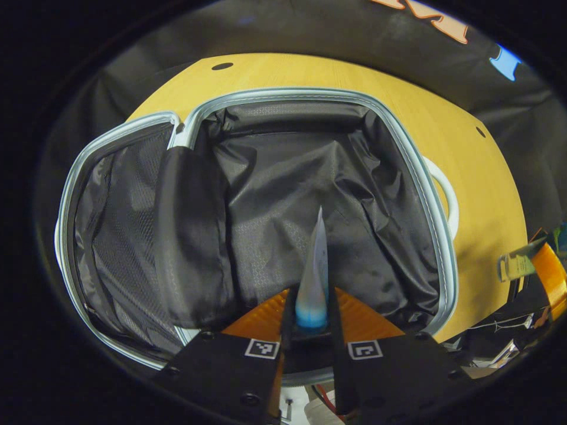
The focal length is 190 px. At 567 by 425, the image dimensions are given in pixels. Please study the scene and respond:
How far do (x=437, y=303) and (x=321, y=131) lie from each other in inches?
10.03

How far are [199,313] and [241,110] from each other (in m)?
0.212

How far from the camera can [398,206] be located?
16.9 cm

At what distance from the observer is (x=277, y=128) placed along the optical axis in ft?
0.667

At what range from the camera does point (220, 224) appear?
0.536ft

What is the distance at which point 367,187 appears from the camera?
0.648 ft

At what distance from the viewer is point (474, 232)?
21.1 cm

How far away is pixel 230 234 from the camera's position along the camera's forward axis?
18.3 cm

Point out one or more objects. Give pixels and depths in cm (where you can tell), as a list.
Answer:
- white-and-blue tube (315, 277)
- suitcase (413, 166): 14.9 cm
- yellow table (469, 147): 27.5 cm

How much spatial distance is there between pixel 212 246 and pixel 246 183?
8.4 cm

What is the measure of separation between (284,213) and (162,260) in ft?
0.410

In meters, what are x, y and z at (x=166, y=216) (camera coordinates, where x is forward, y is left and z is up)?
(0.115, 0.083, -0.003)

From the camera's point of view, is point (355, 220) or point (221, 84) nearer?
point (355, 220)

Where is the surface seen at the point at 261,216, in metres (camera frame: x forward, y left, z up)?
(0.189, 0.022, -0.005)

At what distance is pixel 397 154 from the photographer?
0.165m

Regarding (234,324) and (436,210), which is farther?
(436,210)

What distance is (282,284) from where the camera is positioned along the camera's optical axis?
0.167 metres
